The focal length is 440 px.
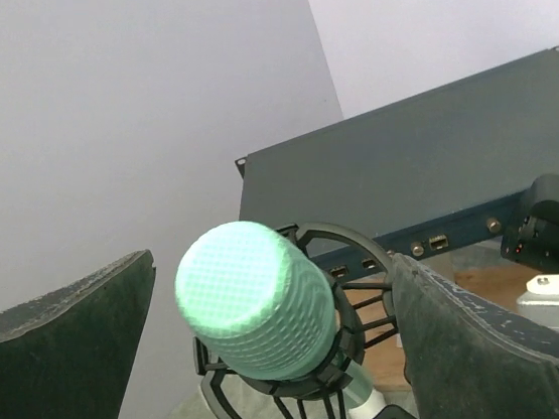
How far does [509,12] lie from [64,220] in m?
0.66

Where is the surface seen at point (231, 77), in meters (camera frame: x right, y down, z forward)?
(-0.078, -0.214, 0.703)

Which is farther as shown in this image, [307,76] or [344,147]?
[307,76]

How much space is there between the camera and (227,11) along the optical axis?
0.68 meters

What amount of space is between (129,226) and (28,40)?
0.26m

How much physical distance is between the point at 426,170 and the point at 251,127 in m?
0.38

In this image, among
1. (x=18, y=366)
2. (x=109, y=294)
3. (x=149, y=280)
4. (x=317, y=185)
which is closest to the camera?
(x=18, y=366)

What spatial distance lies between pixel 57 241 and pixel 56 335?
0.53 metres

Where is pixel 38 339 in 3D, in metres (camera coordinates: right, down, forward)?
(-0.045, 0.025, 0.082)

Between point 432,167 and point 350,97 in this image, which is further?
point 350,97

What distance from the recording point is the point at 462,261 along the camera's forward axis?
75.1cm

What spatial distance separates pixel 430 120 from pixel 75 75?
0.45 m

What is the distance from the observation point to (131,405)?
66.4 cm

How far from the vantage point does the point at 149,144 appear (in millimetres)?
627

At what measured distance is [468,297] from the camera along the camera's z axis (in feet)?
0.33

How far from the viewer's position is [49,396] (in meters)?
0.09

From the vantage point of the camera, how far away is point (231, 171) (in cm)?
72.7

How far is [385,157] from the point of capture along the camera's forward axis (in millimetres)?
490

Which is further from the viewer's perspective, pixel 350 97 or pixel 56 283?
pixel 350 97

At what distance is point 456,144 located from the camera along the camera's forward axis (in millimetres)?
458

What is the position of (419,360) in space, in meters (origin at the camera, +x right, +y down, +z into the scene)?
(0.038, 0.040, 0.116)

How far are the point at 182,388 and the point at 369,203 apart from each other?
49.1 cm

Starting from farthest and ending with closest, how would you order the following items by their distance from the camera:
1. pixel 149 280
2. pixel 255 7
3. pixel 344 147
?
1. pixel 255 7
2. pixel 344 147
3. pixel 149 280
